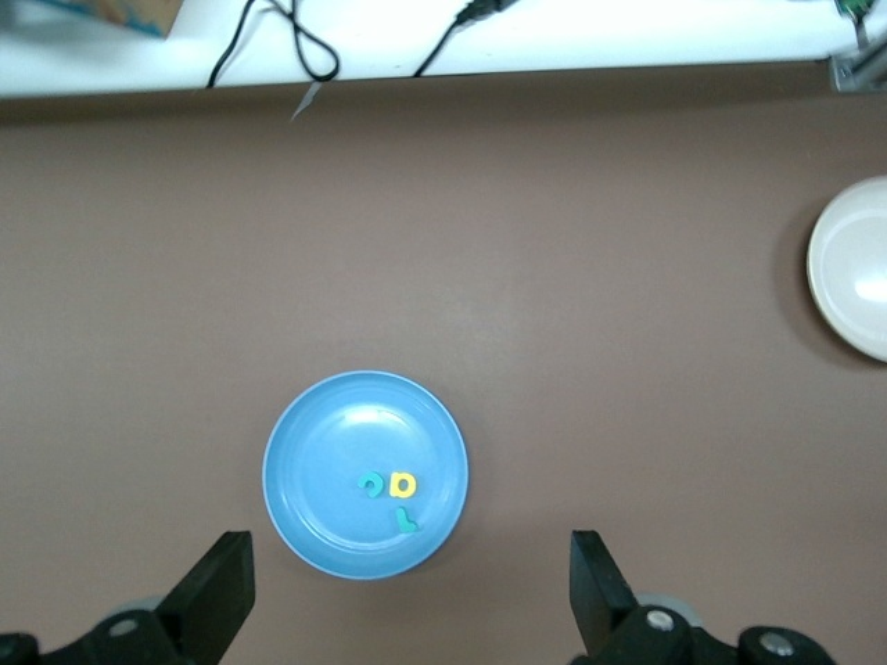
I'm curious how wide the blue plate is. (Unit: cm) 19.7
